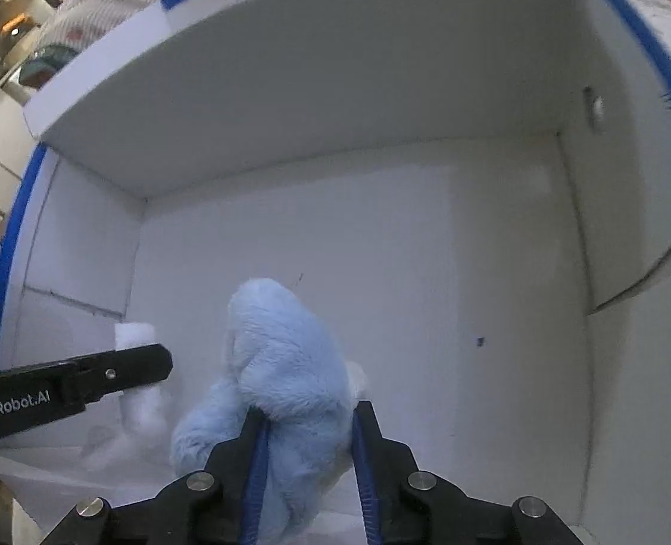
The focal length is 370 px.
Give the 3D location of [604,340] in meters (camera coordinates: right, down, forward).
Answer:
(0.123, 0.026, 0.132)

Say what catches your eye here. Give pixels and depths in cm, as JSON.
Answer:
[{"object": "blue-edged white box", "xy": [434, 241], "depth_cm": 19.1}]

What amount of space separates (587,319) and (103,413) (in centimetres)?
31.5

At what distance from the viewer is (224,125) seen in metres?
0.209

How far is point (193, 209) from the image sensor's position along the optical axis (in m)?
0.269

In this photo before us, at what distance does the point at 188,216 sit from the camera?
269 millimetres

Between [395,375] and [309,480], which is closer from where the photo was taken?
[309,480]

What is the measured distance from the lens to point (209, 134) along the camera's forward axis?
217mm

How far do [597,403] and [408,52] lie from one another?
0.186m

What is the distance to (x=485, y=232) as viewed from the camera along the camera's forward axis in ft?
0.597

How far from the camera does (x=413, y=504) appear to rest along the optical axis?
2.67 inches

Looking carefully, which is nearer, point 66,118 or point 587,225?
point 587,225

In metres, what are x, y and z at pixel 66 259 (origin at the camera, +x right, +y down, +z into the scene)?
(-0.196, -0.016, 0.218)

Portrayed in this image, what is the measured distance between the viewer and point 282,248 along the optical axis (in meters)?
0.225

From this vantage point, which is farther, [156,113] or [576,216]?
[156,113]

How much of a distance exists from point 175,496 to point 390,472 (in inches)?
2.03

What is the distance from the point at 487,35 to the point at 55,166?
28.6cm

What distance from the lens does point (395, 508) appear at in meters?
0.067
